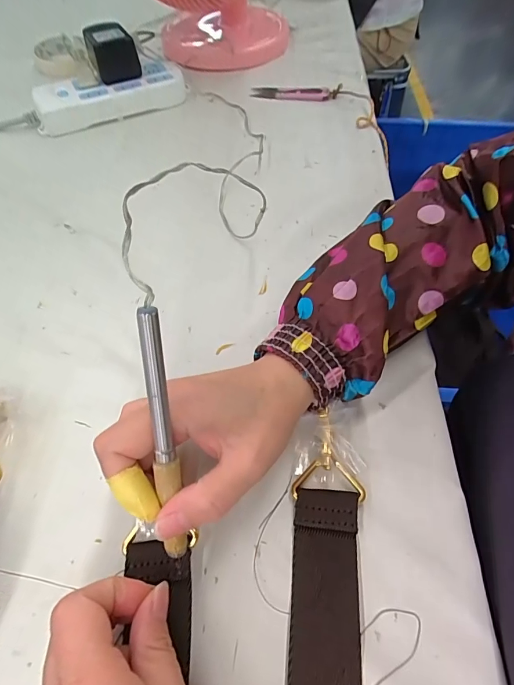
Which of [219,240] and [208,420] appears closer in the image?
[208,420]

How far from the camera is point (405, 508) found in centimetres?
22.6

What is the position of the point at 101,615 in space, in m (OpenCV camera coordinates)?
(-0.065, 0.115, 0.160)

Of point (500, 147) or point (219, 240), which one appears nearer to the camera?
point (500, 147)

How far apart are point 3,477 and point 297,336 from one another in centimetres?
20.5

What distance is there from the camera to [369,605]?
0.201 meters

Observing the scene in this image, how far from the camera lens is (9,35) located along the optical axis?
0.599 m

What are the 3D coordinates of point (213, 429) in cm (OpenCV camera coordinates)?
(-2.1, 4.2, 18.6)

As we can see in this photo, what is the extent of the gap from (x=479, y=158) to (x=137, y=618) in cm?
34.1

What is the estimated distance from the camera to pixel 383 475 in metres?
0.236

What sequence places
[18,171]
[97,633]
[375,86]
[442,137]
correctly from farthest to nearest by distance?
[375,86], [442,137], [18,171], [97,633]

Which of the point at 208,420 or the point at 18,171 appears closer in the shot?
the point at 208,420

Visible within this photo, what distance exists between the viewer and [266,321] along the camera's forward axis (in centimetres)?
30.8

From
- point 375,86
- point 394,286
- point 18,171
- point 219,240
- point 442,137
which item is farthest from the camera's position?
point 375,86

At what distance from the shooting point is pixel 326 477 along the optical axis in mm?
237

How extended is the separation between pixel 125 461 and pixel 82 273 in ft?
0.724

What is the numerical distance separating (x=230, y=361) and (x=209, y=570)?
136 millimetres

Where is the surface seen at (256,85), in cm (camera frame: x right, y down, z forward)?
(0.0, -35.1, 52.2)

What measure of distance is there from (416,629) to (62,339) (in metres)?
0.295

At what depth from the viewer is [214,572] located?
0.696 feet

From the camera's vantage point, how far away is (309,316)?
24.1 cm

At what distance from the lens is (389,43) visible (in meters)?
1.089
